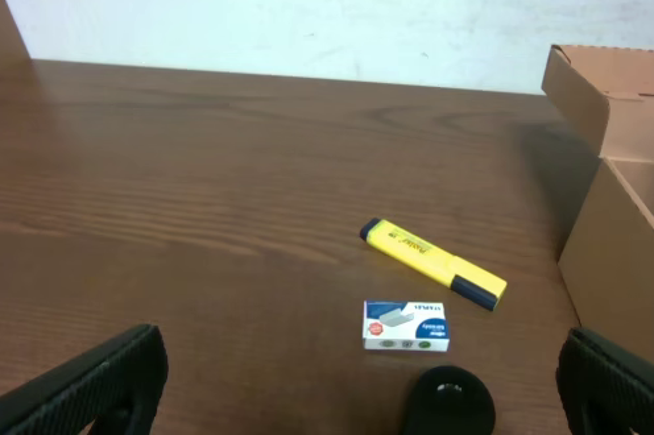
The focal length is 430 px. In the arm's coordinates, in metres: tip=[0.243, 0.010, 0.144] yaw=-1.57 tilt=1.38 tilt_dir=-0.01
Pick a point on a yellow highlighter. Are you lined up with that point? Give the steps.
Yellow highlighter: pixel (451, 270)
Where the gripper would land if lowered straight down: below the image
Gap right in the image ≈ 0.073 m
Gap up in the image ≈ 0.159 m
Image right, in the arm's axes = (cos(yaw), sin(yaw)) = (cos(-1.57), sin(-1.57)) = (0.001, -1.000)
Image up, in the arm's axes = (-sin(yaw), cos(yaw)) = (1.000, 0.001)
Move = gap right × image right + gap up × image up = 0.073 × (0.001, -1.000) + 0.159 × (1.000, 0.001) = (0.159, -0.073) m
New position = tip + move = (0.243, 0.010) + (0.159, -0.073) = (0.402, -0.063) m
Distance to move = √(0.159² + (-0.073)²) = 0.175 m
Lined up (within 0.02 m)? 0.175 ≥ 0.02, so no
